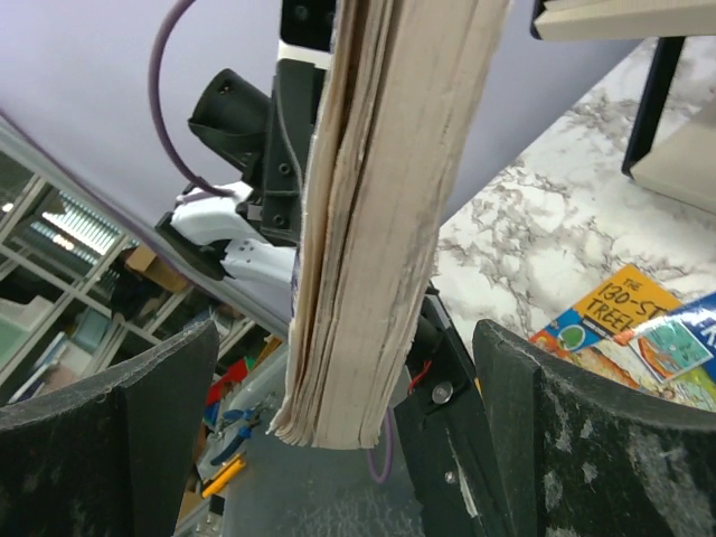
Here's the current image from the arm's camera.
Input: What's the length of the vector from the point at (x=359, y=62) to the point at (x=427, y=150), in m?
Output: That's roughly 0.029 m.
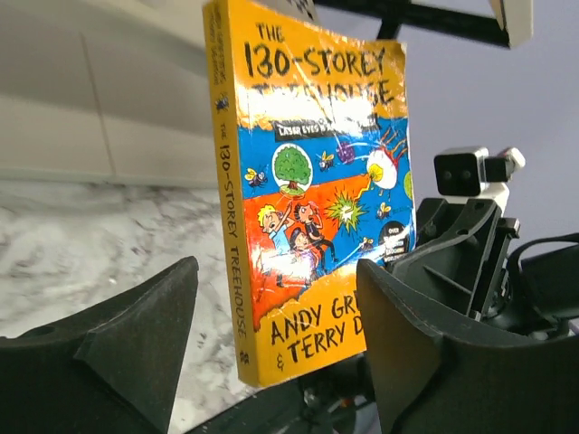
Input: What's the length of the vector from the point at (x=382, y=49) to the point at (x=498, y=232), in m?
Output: That's roughly 0.164 m.
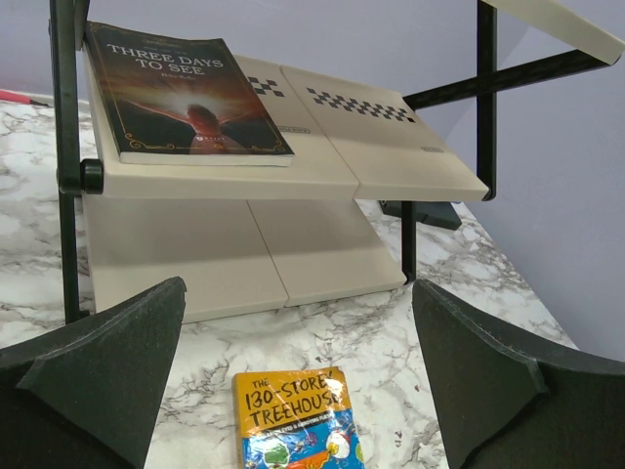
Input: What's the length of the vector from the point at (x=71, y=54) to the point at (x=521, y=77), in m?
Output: That's roughly 0.482 m.
